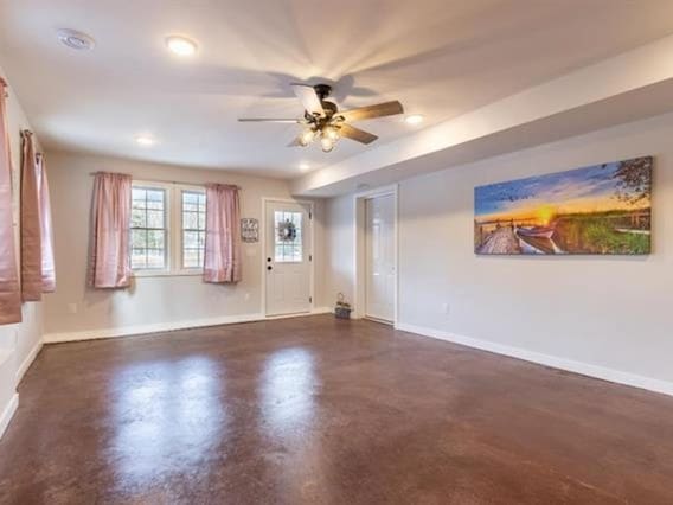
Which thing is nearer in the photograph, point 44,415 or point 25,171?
point 44,415

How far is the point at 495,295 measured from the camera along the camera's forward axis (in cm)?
482

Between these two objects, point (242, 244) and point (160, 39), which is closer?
point (160, 39)

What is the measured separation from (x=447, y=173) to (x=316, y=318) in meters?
3.42

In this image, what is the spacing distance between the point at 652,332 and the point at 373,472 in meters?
2.93

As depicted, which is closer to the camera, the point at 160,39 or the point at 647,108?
the point at 160,39

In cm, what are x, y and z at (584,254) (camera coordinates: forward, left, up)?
(400, -246, -2)

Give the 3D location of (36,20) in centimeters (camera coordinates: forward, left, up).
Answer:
(229, 180, 139)

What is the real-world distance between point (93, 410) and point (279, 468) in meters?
1.74

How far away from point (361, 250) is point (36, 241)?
481 centimetres

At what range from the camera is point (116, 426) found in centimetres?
275

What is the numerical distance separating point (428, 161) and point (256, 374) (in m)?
3.15

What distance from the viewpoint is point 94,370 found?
13.1ft

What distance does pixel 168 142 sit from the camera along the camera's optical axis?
4.81 meters

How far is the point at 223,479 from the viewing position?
2127 mm

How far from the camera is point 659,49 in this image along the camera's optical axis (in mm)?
2652

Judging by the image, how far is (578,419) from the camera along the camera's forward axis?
296 centimetres

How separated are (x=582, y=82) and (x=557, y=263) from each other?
1898mm

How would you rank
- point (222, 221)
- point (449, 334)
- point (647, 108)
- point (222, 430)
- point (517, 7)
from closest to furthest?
1. point (517, 7)
2. point (222, 430)
3. point (647, 108)
4. point (449, 334)
5. point (222, 221)

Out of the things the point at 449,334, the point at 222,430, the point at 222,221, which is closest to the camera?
the point at 222,430

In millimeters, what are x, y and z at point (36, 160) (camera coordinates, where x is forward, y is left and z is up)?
(3913, 3069, 937)

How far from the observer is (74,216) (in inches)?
210

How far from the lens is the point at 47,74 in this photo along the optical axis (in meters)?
2.98
